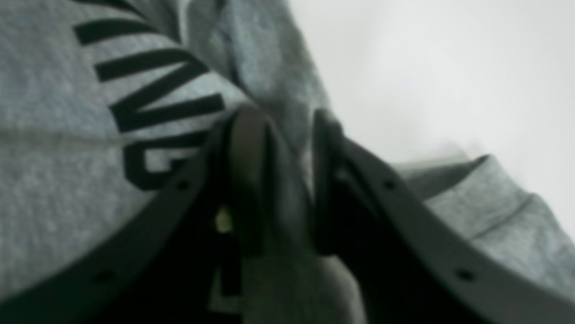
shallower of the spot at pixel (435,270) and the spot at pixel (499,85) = the spot at pixel (435,270)
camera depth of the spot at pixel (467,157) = 18 centimetres
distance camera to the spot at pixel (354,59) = 20 centimetres
